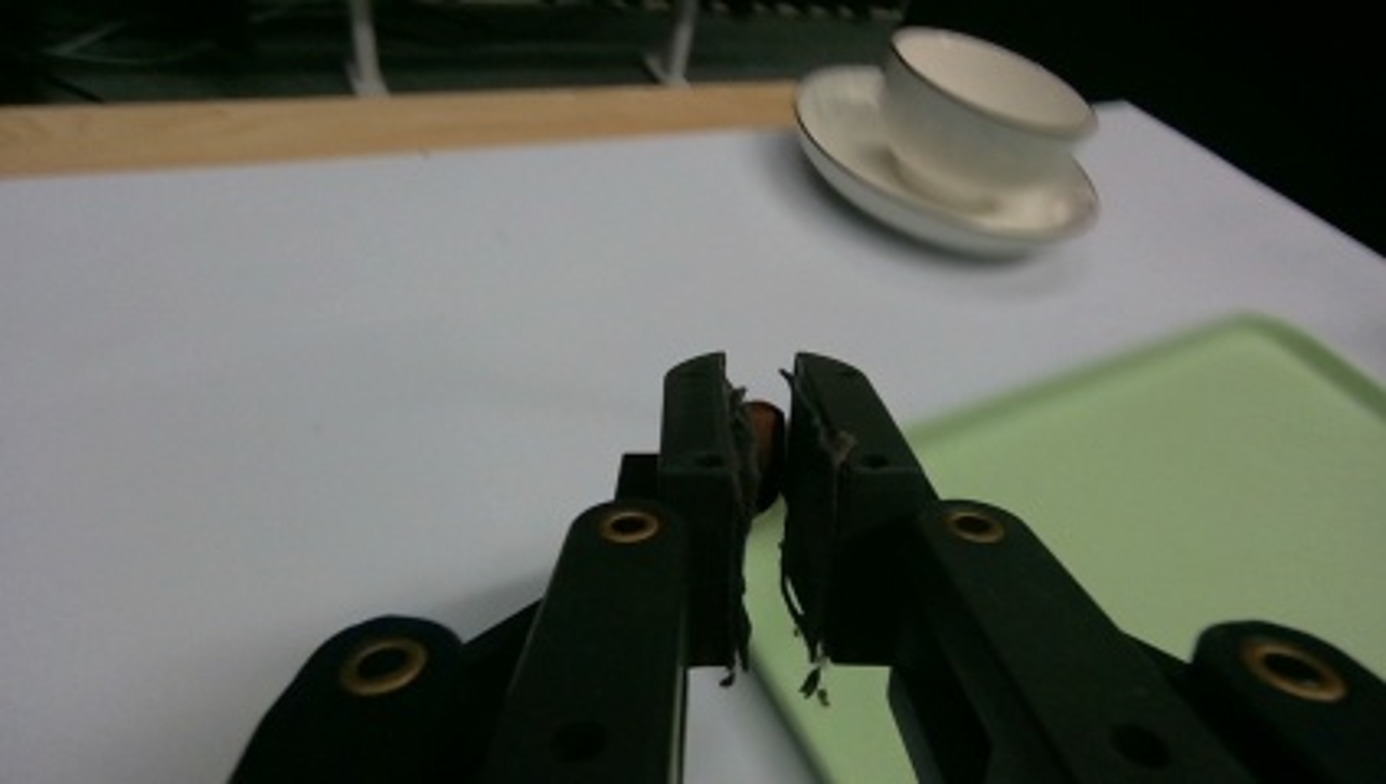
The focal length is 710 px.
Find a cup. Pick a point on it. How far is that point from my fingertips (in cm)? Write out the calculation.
Where the fingertips would meet: pixel (753, 439), depth ≈ 11.4 cm
Cup: pixel (988, 122), depth ≈ 34.2 cm
Ahead = object depth - fingertip depth = 34.2 - 11.4 = 22.8 cm
Right of the fingertips ≈ 13.4 cm
Down from the fingertips ≈ -13.9 cm
Straight-line distance = √(ahead² + right² + down²) = √(22.8² + 13.4² + (-13.9)²) = 29.9 cm
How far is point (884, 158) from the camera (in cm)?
43.0
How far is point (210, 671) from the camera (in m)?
0.177
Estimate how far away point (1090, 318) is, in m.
0.374
